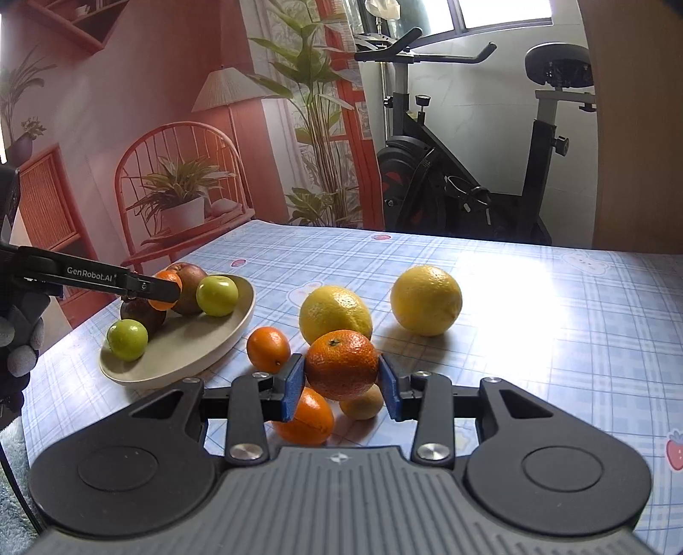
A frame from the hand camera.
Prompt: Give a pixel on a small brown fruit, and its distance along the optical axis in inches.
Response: [363, 406], 7.6 in

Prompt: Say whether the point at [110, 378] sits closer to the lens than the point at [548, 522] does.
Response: No

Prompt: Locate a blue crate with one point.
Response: No blue crate in this image

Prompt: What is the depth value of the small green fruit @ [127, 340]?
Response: 11.1 in

